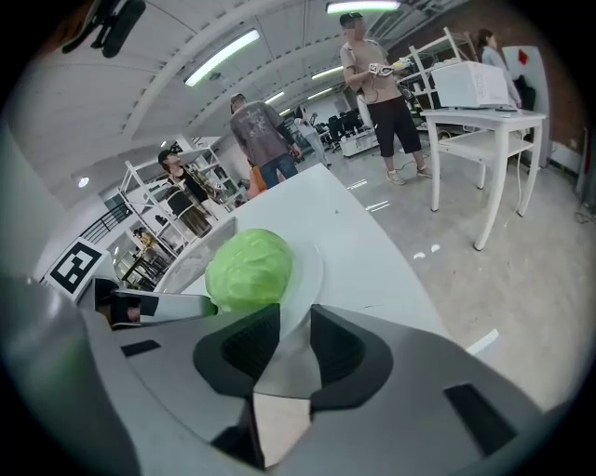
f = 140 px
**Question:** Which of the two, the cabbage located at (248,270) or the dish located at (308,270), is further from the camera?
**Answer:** The more distant is the dish.

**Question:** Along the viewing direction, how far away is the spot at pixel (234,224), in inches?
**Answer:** 16.0 inches or so.

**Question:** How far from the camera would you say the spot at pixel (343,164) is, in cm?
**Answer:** 292.4 centimetres or so.

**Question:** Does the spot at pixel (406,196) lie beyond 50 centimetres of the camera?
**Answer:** Yes

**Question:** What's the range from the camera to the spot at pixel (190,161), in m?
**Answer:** 2.467 metres, roughly.

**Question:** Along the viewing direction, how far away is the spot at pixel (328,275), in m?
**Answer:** The spot at pixel (328,275) sits about 0.135 metres away.

